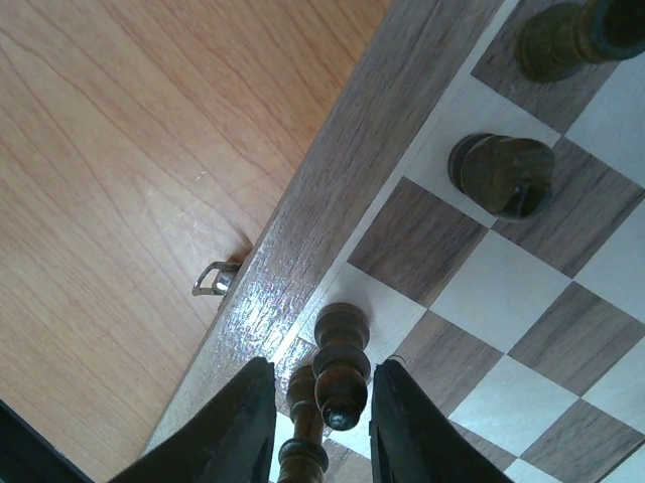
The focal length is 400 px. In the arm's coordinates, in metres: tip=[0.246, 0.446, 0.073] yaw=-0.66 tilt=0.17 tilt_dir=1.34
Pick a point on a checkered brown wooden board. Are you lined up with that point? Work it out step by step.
Checkered brown wooden board: pixel (514, 321)
Where the gripper would land: (327, 380)
Offset right in the image ≈ 0.054 m
Offset up in the image ≈ 0.002 m
Image right, in the arm's axes = (cos(yaw), sin(yaw)) = (cos(-0.66), sin(-0.66)) = (0.790, -0.613)
Image up, in the arm's axes = (-sin(yaw), cos(yaw)) = (0.613, 0.790)
Move = offset right × image right + offset up × image up = 0.054 × (0.790, -0.613) + 0.002 × (0.613, 0.790) = (0.044, -0.032) m
Target = tip + move = (0.246, 0.446) + (0.044, -0.032) = (0.290, 0.414) m
Length of the move = √(0.044² + (-0.032)²) = 0.054 m
Lined up (within 0.02 m)? 0.054 ≥ 0.02, so no
